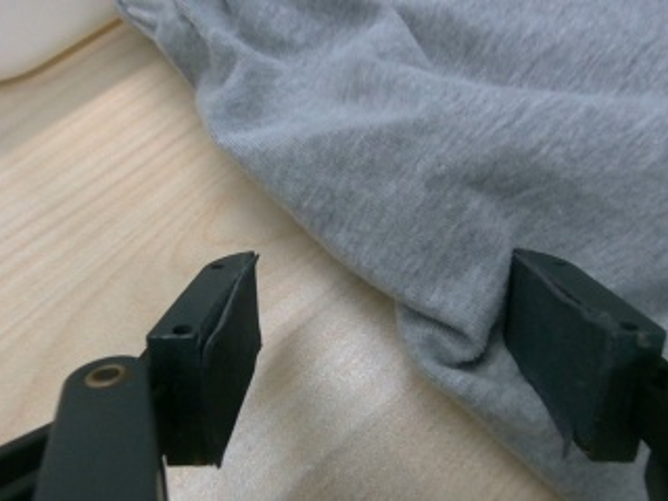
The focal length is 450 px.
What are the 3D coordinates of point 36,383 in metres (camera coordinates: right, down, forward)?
(-0.080, 0.036, 0.123)

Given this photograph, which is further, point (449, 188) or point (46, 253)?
point (46, 253)

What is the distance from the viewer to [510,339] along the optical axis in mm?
93

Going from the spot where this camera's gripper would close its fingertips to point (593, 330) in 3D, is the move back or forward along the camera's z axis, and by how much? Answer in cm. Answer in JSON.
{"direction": "back", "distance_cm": 4.4}

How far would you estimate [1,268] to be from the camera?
0.14 metres

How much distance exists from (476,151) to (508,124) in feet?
0.04

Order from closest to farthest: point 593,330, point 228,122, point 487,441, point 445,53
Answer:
point 593,330 → point 487,441 → point 228,122 → point 445,53

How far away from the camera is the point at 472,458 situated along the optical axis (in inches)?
3.86

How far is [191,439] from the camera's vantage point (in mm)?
65

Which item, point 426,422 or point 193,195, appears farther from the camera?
point 193,195

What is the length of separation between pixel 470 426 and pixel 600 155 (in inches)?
2.64

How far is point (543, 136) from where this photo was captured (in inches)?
4.37

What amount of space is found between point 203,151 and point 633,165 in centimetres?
12.5

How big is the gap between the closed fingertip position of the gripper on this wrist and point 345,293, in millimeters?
14

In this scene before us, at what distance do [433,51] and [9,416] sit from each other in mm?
162

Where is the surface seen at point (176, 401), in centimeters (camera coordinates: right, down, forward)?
(-2.2, 2.1, 6.4)

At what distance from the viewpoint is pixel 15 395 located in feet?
0.40

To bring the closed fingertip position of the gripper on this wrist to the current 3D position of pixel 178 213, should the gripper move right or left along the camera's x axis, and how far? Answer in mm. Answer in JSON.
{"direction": "left", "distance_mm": 62}

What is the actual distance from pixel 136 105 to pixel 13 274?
0.239 ft

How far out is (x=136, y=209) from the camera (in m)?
0.15

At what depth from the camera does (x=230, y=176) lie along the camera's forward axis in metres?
0.15

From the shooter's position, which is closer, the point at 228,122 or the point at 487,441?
the point at 487,441

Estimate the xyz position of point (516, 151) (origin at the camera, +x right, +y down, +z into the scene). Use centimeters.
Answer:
(4.1, -2.2, 10.0)

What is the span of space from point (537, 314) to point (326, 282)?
57mm

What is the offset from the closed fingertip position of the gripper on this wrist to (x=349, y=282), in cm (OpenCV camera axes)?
(-0.9, 0.1, 1.0)

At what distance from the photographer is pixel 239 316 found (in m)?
0.08

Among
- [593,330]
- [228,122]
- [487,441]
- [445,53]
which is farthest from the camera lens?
[445,53]
